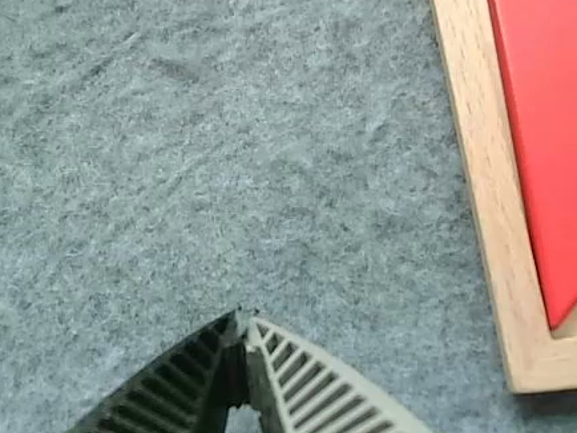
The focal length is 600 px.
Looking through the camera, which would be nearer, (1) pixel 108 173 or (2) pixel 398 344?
(2) pixel 398 344

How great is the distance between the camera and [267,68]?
168 millimetres

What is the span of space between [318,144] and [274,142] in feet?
0.04

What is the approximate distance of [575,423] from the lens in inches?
5.07

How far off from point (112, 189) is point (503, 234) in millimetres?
105

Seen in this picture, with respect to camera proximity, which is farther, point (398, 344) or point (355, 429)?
point (398, 344)

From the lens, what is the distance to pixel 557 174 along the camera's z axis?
0.13 meters

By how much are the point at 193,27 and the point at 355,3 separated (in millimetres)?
47

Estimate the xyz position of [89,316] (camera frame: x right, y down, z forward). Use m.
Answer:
(-0.054, 0.027, 0.162)

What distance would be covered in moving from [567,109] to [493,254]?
0.119 feet

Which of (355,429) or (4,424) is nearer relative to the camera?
(355,429)

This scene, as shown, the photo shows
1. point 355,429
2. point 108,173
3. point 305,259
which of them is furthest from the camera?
point 108,173

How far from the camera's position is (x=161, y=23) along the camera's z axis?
18.0cm

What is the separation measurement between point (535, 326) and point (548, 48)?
6.3 centimetres

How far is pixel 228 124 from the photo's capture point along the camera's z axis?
0.545 ft

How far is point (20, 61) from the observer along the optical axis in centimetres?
19.0

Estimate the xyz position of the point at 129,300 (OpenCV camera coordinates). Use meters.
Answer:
(-0.043, 0.023, 0.161)

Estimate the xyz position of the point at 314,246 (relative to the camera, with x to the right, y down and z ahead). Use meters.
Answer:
(0.007, 0.008, 0.152)

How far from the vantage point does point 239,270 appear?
155 mm

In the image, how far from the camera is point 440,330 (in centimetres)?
14.0

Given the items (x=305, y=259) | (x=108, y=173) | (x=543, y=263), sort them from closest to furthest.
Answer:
(x=543, y=263) → (x=305, y=259) → (x=108, y=173)

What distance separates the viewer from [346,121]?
0.16 metres
